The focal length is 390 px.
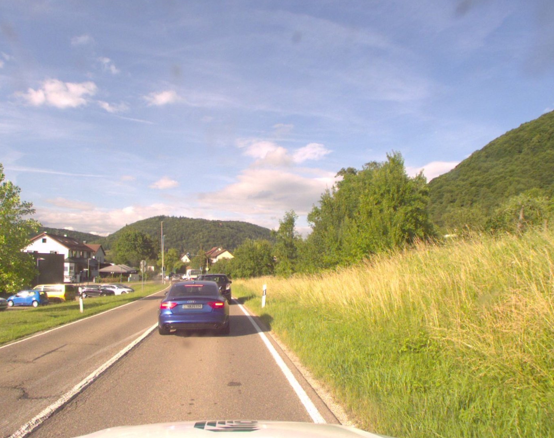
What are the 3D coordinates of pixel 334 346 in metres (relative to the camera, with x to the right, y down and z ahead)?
(0.98, 2.22, 6.86)

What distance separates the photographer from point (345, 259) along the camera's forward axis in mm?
21018

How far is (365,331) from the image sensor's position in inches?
340

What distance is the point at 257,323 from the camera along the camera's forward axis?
1164 centimetres

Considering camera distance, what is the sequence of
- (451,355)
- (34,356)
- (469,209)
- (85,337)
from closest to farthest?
(451,355)
(34,356)
(85,337)
(469,209)

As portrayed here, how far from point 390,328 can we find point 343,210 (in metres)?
16.6

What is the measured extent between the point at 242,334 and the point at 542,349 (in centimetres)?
641

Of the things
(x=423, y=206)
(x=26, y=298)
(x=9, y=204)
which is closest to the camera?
(x=9, y=204)

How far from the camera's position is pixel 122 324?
1115 cm

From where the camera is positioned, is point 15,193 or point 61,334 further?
point 15,193

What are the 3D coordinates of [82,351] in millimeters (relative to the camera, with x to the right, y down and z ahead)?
(-3918, 2600, 7070)

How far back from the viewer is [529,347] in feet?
14.6

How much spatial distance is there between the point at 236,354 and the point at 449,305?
172 inches

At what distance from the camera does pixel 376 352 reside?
6.60 m

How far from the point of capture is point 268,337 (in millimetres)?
9283

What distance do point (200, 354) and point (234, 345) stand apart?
1128mm

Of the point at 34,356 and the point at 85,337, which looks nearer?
the point at 34,356

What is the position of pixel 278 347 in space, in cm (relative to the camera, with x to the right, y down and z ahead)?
(1, 262, 785)

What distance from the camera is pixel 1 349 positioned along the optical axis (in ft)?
24.0

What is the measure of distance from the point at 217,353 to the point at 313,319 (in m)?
3.99

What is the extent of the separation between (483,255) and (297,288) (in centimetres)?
965

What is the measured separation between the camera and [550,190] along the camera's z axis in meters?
65.9

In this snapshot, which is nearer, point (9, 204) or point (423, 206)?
point (9, 204)
